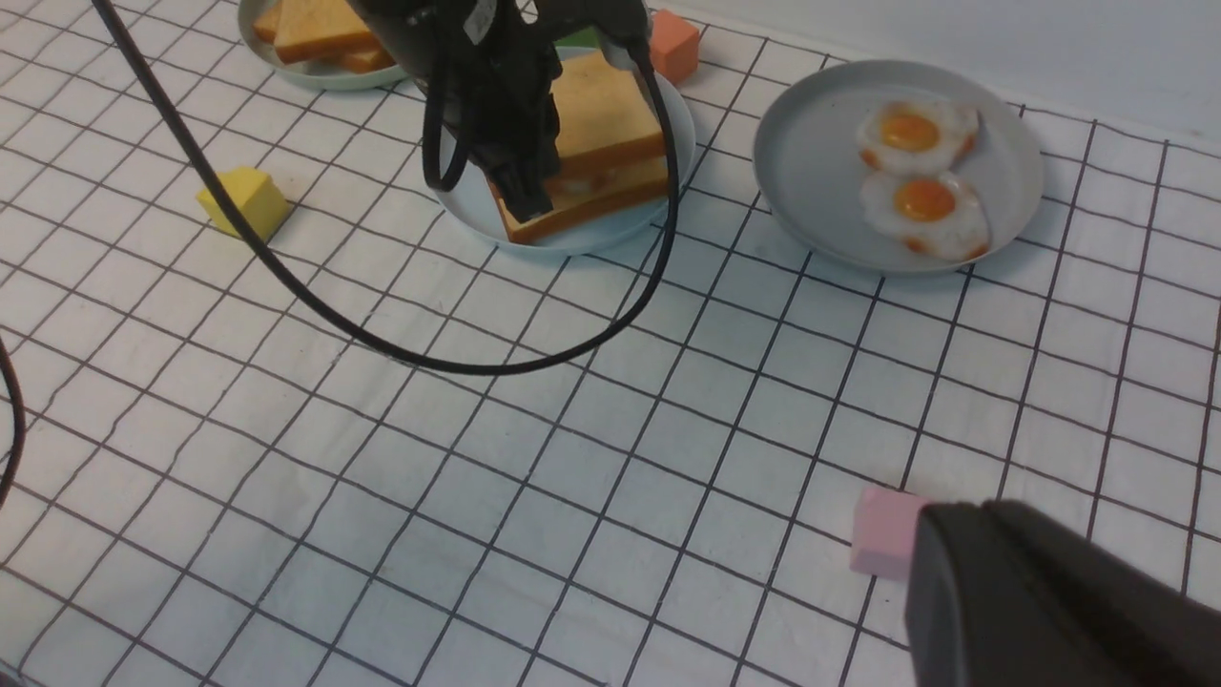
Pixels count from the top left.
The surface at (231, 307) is 0.0 in above the table.
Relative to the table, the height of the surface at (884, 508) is 1.5 in.
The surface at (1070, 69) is 1.0 in above the table.
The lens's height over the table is 17.8 in.
